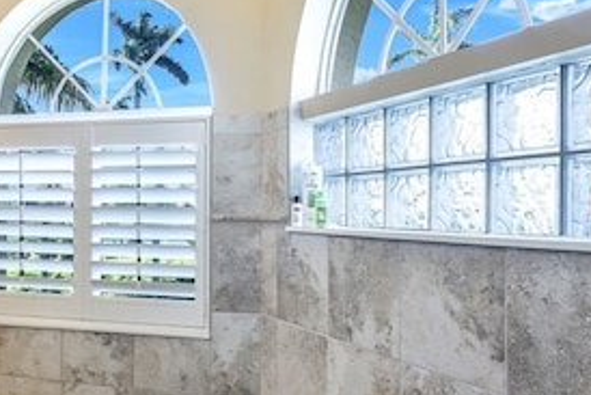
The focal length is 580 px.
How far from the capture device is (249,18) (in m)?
2.24

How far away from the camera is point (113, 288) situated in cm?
240

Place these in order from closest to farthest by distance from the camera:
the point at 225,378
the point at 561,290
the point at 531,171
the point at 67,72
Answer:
1. the point at 561,290
2. the point at 531,171
3. the point at 225,378
4. the point at 67,72

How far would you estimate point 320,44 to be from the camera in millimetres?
2049

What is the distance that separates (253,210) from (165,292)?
0.51 metres

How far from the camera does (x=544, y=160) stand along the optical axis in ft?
4.26

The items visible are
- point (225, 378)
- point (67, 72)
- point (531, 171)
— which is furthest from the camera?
point (67, 72)

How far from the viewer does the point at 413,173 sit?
1.67 m

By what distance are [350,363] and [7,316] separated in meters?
1.63

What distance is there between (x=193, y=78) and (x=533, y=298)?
1.71 m

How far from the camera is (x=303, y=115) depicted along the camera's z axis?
2025mm

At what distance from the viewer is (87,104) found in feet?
8.46

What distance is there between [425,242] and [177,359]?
1.27 metres

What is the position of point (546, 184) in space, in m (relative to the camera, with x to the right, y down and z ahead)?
(0.57, -0.03, 1.29)

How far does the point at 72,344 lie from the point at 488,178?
1.83 m

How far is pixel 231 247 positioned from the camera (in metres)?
2.23

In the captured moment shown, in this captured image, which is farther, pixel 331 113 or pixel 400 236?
pixel 331 113

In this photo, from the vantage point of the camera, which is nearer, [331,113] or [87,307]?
[331,113]

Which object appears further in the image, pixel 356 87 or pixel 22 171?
pixel 22 171

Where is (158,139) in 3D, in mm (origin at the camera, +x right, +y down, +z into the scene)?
(-557, -233, 2374)

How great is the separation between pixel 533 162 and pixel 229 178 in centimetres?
121

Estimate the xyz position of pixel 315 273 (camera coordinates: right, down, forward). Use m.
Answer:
(0.07, 0.25, 1.87)

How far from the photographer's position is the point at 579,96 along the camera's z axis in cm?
123
